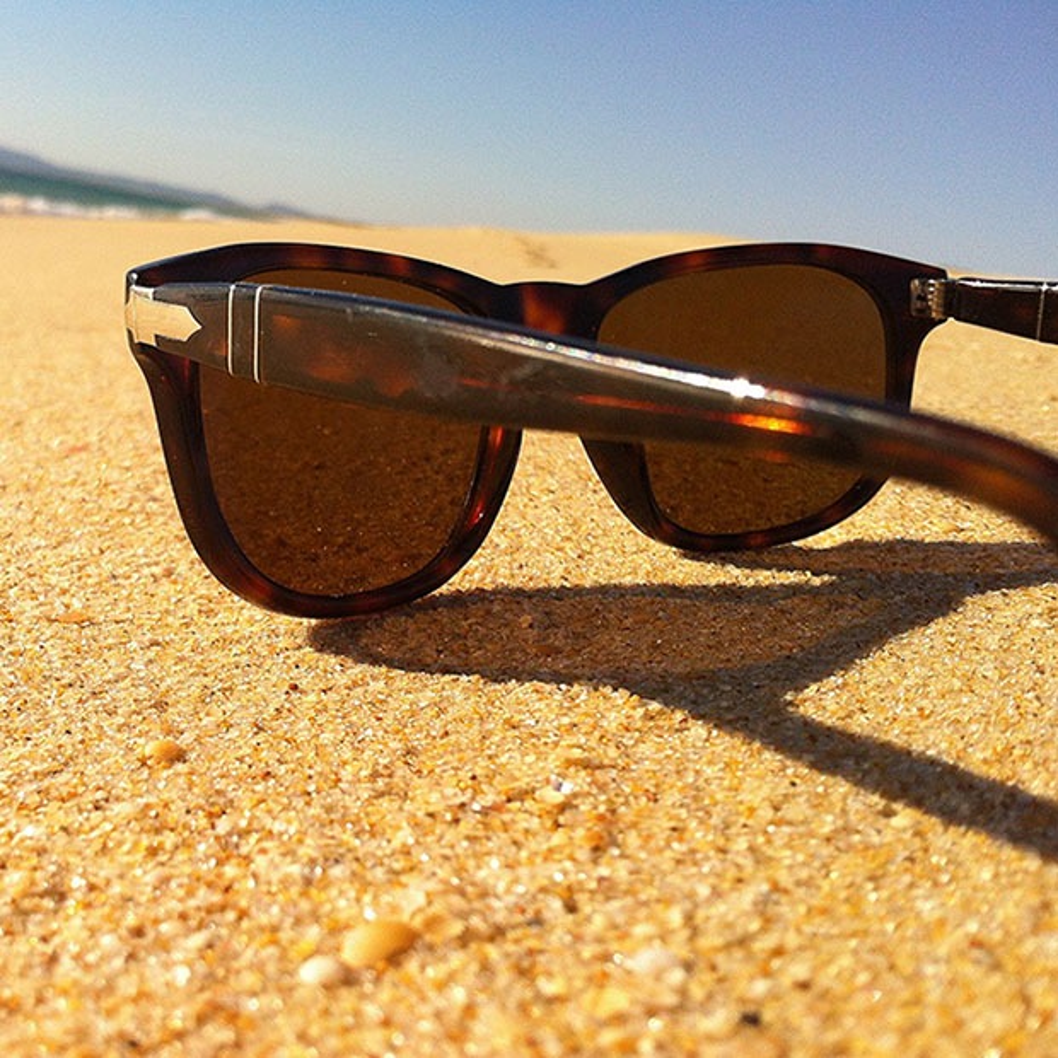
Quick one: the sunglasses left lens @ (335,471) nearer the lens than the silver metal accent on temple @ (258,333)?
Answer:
No.
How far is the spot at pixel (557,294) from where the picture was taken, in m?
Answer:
0.270 m.
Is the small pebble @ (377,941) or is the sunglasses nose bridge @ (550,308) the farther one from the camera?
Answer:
The sunglasses nose bridge.
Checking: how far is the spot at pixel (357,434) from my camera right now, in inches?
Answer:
10.4 in.
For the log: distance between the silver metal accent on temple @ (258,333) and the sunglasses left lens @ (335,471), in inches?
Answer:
2.4 in.
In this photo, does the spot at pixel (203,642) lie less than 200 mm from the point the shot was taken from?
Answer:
No.
